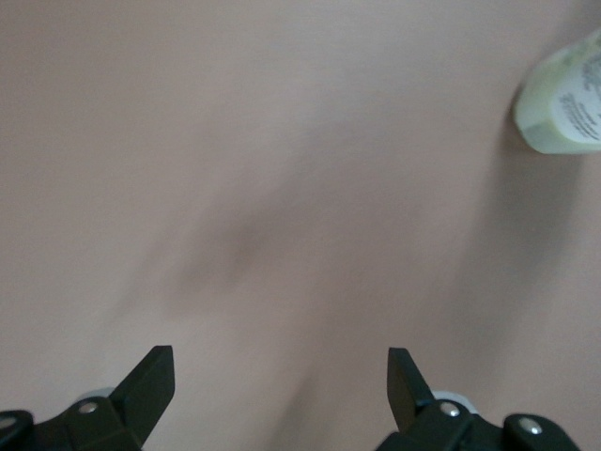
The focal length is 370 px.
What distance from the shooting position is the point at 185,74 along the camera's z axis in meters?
0.234

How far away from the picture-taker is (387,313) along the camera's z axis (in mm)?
250

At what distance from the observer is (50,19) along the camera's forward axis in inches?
8.72

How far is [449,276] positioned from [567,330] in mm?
107

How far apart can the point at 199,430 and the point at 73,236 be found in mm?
142

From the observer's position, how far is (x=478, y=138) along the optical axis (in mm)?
271

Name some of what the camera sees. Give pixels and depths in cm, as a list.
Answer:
- pale cylinder [563, 99]: 23.2 cm

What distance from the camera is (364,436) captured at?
0.243 metres

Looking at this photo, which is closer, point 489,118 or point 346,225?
point 346,225

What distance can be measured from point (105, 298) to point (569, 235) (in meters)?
0.334

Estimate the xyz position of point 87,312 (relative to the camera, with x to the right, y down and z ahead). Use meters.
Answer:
(-0.129, 0.050, 0.216)

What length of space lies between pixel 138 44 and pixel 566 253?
1.119ft

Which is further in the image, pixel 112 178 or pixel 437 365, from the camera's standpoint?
pixel 437 365

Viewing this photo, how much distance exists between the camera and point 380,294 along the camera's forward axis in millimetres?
250

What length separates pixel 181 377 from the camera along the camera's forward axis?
0.224 metres

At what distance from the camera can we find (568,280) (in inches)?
10.94

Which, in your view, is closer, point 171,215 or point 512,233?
point 171,215

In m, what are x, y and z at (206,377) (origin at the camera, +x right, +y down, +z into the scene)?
(-0.061, 0.092, 0.226)
